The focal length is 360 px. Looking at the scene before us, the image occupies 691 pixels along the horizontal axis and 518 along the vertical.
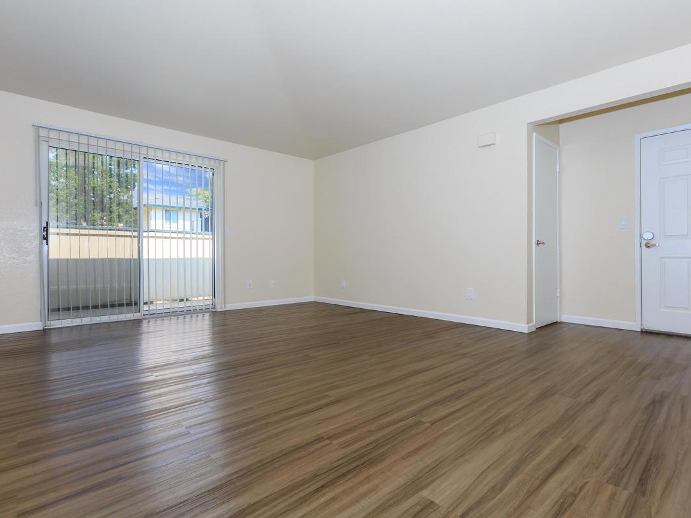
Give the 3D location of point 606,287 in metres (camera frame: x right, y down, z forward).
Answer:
(3.04, 0.33, 4.11)

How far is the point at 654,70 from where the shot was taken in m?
2.98

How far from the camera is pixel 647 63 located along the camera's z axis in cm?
301

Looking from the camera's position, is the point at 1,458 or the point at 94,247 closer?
the point at 1,458

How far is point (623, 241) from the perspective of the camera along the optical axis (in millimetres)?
4006

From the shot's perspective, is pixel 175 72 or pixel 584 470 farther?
pixel 175 72

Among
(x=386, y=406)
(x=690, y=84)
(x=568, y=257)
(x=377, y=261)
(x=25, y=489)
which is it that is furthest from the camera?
(x=377, y=261)

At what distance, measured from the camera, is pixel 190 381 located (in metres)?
2.42

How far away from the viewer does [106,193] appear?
4625 millimetres

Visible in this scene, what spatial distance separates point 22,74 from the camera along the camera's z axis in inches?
144

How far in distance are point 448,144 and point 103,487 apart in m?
4.54

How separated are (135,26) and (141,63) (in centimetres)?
51

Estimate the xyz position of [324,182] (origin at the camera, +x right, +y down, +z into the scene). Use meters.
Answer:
(-0.37, -1.38, 6.55)

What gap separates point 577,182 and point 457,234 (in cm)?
158

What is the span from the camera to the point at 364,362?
2.84 meters

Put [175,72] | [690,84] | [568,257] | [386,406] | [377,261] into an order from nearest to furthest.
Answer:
[386,406] → [690,84] → [175,72] → [568,257] → [377,261]

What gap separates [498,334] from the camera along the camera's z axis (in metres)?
3.76

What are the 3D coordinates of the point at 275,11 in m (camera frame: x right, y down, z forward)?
(-0.55, -1.98, 2.93)

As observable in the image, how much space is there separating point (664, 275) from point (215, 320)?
5.16 m

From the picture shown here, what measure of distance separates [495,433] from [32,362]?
334 centimetres

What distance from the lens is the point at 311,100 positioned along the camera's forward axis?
4307 mm

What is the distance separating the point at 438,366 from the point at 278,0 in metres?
3.03
